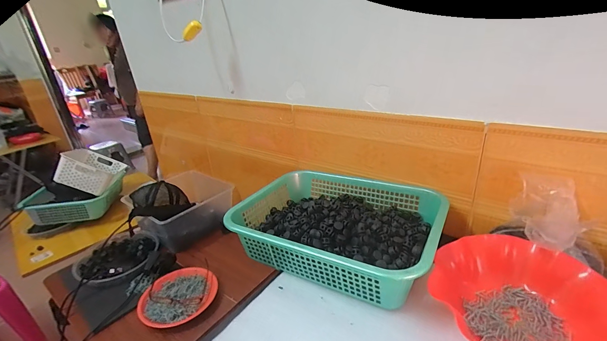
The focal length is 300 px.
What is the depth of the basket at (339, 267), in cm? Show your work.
Endpoints: (234, 205), (428, 269)
Physical size ≈ 42.3 cm
Size in the image = √((428 - 234)² + (269 - 205)²) = 204 px
Depth = focal length × physical size / size in the image = 300 × 42.3 / 204 = 62.2 cm
